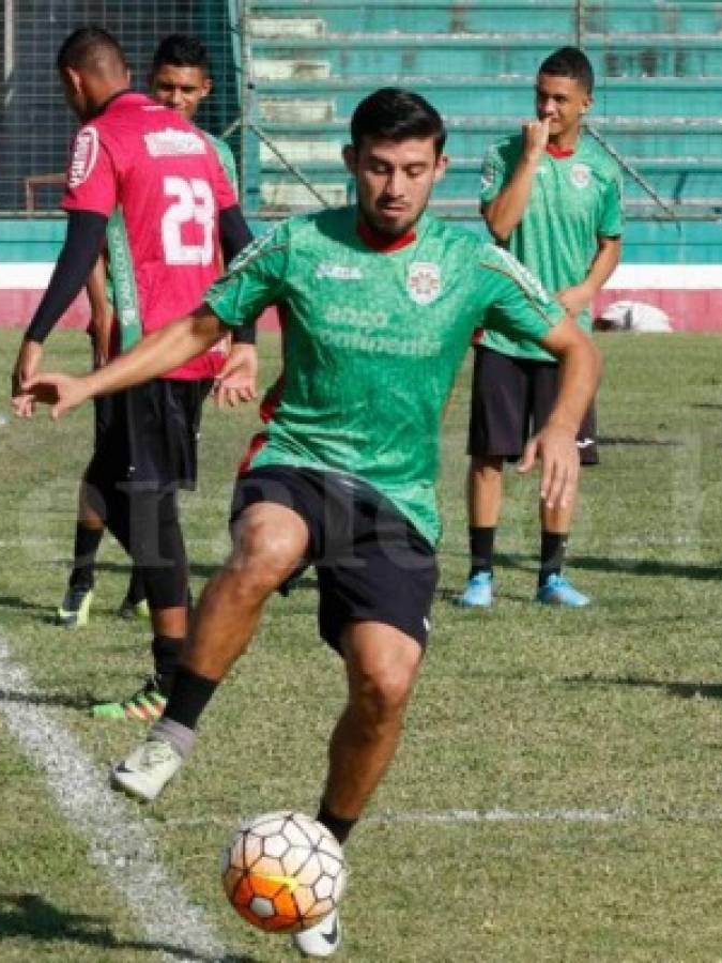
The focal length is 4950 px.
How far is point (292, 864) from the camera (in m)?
9.656
